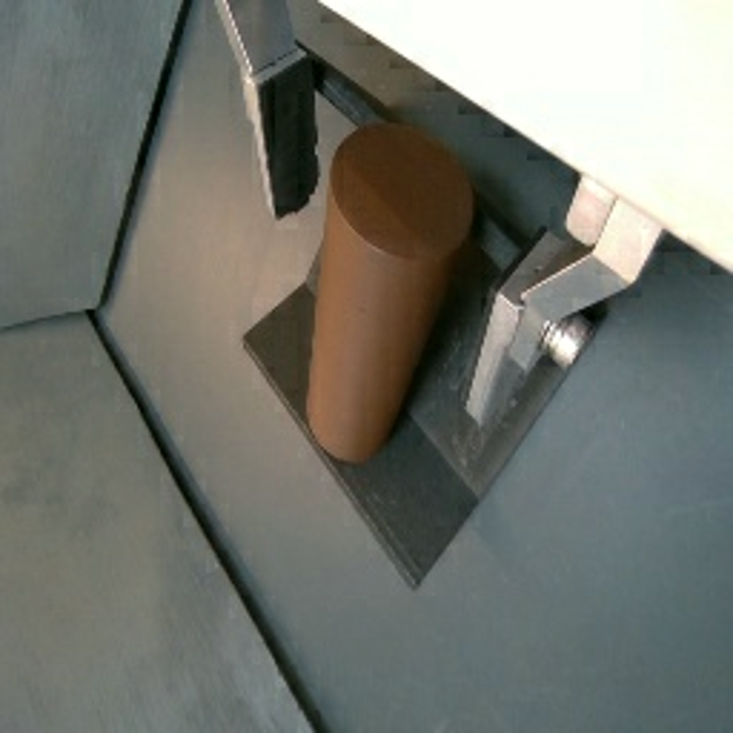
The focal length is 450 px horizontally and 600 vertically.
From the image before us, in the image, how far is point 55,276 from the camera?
1.099 feet

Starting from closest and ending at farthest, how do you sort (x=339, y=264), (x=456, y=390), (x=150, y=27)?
(x=339, y=264) < (x=456, y=390) < (x=150, y=27)

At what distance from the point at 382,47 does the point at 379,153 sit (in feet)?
0.36

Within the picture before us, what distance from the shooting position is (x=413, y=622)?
8.81 inches

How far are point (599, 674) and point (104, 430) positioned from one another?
319 millimetres

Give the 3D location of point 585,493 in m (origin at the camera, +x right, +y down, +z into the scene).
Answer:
(0.091, 0.038, 0.177)

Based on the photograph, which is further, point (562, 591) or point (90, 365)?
point (90, 365)

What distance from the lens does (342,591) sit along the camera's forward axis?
24.7cm

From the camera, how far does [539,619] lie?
0.625ft

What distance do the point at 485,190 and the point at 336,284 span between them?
94 millimetres

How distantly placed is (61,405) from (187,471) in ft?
0.35

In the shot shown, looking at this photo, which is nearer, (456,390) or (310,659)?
(456,390)

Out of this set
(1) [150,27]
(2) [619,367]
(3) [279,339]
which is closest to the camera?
(2) [619,367]

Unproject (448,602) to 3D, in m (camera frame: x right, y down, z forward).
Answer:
(0.043, 0.085, 0.213)

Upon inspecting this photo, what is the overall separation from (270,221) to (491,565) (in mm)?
178

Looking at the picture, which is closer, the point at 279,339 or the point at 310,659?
the point at 279,339

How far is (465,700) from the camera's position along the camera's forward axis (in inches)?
8.36

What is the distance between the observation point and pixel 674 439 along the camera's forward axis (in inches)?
6.31

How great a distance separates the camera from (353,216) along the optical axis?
0.372ft

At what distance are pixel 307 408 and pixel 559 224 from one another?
11.8 cm

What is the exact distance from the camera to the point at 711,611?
0.519 ft

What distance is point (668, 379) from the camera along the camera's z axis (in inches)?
6.29

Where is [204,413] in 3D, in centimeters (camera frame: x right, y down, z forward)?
(-10.2, 2.4, 29.8)
